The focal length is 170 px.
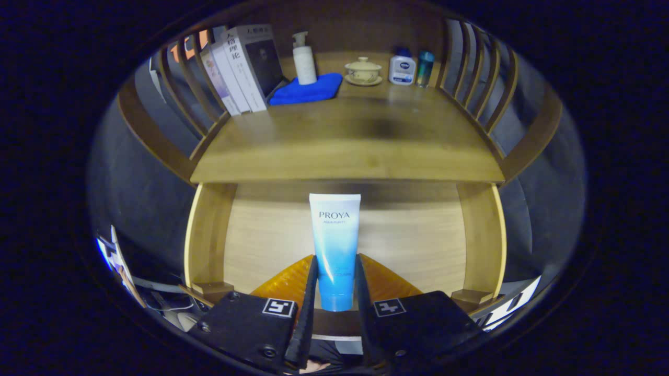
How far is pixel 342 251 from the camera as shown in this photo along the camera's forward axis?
0.383 feet

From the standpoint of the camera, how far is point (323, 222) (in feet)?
0.380

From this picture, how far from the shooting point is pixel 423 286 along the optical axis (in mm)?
175

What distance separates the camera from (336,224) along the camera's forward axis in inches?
4.57

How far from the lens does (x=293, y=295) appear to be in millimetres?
70

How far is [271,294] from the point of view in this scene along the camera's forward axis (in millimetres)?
69
